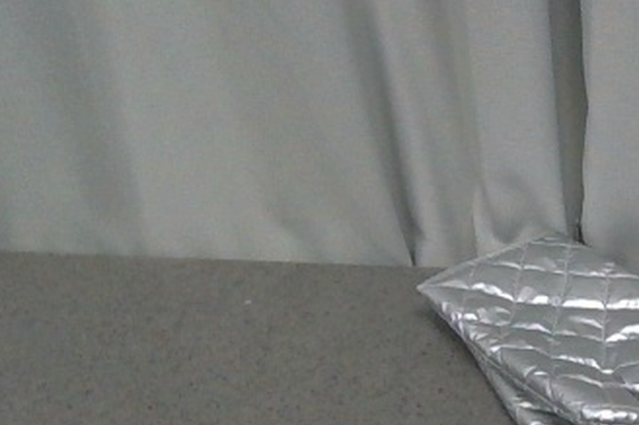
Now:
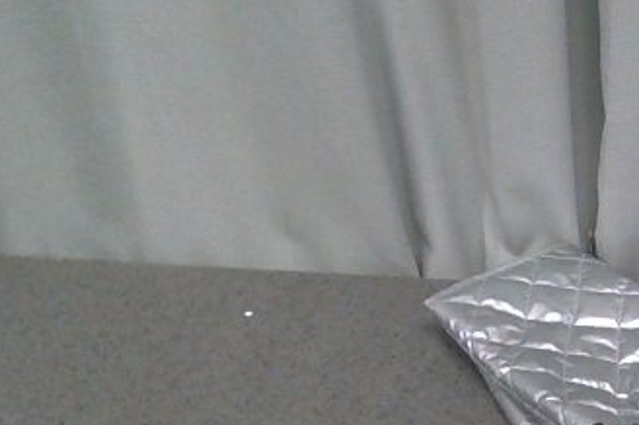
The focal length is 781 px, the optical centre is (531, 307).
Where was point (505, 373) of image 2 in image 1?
[495, 351]
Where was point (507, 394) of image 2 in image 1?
[497, 372]
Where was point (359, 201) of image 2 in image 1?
[353, 193]
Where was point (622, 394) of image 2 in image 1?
[607, 370]
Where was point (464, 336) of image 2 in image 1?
[456, 318]
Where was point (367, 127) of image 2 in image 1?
[359, 120]
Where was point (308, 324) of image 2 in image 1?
[305, 311]
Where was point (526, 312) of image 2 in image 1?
[515, 295]
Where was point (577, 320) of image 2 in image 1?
[564, 302]
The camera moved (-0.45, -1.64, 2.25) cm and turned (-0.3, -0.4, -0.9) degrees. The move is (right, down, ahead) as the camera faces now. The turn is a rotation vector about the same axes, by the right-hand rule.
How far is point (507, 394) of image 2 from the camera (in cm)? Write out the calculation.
Match in image 1: (497, 372)
Lens distortion: small
With the camera's turn undone = (497, 372) rotated by (0.3, 0.4, 0.9) degrees = (501, 367)
Parallax in y = 367 - 394 = -27 px
Pixels from centre = 367 - 307 = 60 px
Depth = (focal length * move down - pixels from centre * move ahead) / parallax = (781 * (-1.64) - 60 * 2.25) / (-27) = (-1280.84 - 135) / (-27) = -1415.84 / (-27) = 52.4 cm
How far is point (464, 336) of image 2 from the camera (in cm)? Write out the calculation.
Match in image 1: (456, 318)
Lens distortion: small
With the camera's turn undone = (456, 318) rotated by (0.3, 0.4, 0.9) degrees = (461, 313)
Parallax in y = 313 - 336 = -23 px
Pixels from centre = 313 - 307 = 6 px
Depth = (focal length * move down - pixels from centre * move ahead) / parallax = (781 * (-1.64) - 6 * 2.25) / (-23) = (-1280.84 - 13.5) / (-23) = -1294.34 / (-23) = 56.3 cm
